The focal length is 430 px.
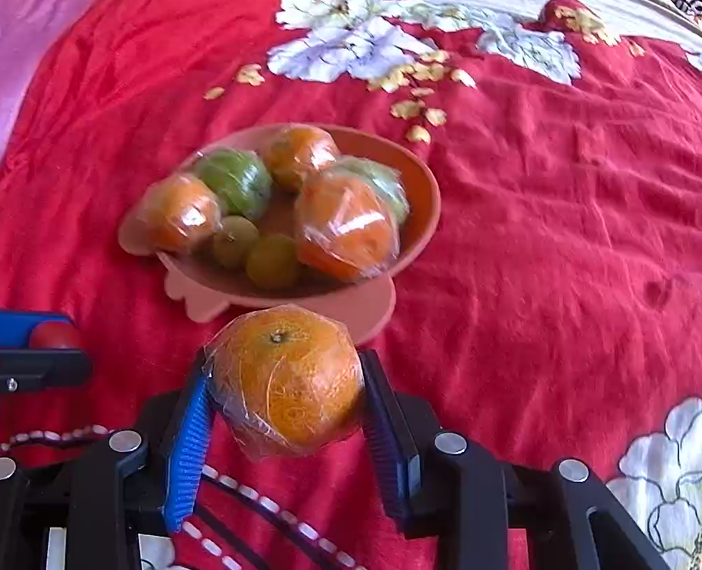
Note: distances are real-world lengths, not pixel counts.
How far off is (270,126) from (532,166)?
165 mm

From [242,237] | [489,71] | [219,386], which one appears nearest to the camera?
[219,386]

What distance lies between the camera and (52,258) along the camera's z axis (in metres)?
0.210

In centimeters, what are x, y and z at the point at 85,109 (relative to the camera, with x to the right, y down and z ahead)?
(-25.5, -17.1, 33.0)

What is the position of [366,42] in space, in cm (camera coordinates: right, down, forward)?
(2.2, -23.2, 36.3)

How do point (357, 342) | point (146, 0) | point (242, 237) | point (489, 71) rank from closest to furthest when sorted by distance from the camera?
point (357, 342), point (242, 237), point (489, 71), point (146, 0)

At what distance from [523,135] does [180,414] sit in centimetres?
25.1

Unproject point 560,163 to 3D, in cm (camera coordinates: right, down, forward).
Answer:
(13.0, -7.0, 23.0)

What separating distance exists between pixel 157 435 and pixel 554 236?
0.190 m

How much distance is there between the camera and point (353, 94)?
296 millimetres

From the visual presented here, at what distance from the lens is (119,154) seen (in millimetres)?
286

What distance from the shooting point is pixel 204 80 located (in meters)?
0.336

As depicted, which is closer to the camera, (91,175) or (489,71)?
(91,175)

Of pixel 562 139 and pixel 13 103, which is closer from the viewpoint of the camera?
pixel 562 139

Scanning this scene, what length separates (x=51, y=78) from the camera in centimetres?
30.2

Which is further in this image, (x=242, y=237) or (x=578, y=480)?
(x=242, y=237)

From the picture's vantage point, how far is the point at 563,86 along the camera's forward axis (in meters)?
0.287

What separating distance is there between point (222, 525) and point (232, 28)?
473 millimetres

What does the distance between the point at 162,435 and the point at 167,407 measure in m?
0.012

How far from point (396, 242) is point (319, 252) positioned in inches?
1.35

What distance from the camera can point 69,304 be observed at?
7.66 inches

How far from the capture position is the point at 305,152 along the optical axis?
22.1 centimetres

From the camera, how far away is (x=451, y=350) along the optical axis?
163 millimetres
